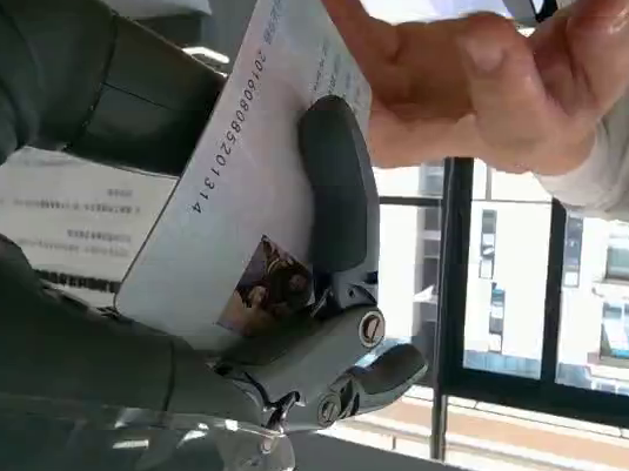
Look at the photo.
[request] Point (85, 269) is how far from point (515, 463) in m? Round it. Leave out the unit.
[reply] 3.0
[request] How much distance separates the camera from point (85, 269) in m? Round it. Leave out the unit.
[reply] 3.4
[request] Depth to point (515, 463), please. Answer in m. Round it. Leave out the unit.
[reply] 3.1
